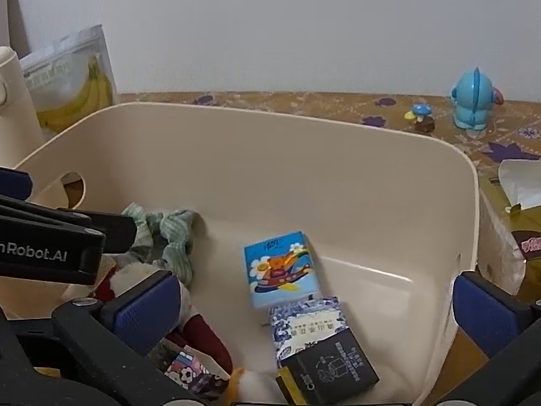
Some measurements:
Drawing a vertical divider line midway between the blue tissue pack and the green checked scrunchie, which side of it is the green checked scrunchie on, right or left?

Left

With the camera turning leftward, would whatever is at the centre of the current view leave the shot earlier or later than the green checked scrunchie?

Earlier

